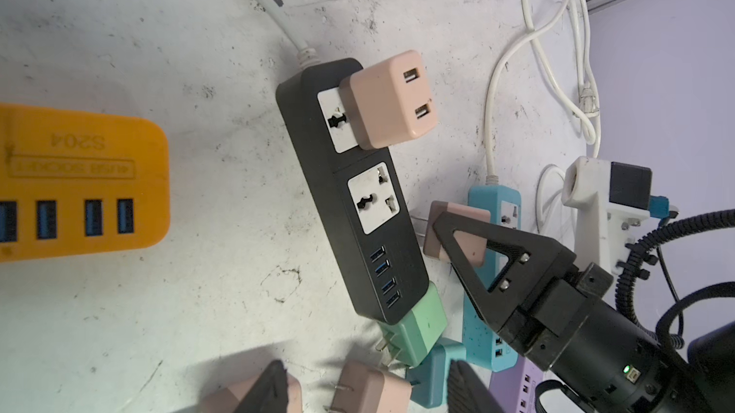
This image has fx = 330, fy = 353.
Question: Dragging a cursor across the photo from the right edge to the left edge, which would it pass first, the black power strip at (x=353, y=181) or the orange USB strip at (x=55, y=183)?
Answer: The black power strip.

Question: In a pixel editor, which arrow, left or right, would you hold to drag a marker placed on the blue power strip at (x=498, y=199) over to the black power strip at (x=353, y=181)?
Answer: Left.

Question: Were both items moved onto the same ray from the camera without changing their distances, which would be the occluded one, the black power strip at (x=353, y=181) or the blue power strip at (x=498, y=199)?
Answer: The blue power strip.

Question: If the image were spun half a turn in its own plane, would the blue power strip at (x=498, y=199) lie to the right or left of the orange USB strip at (x=55, y=183)?
Answer: Left.

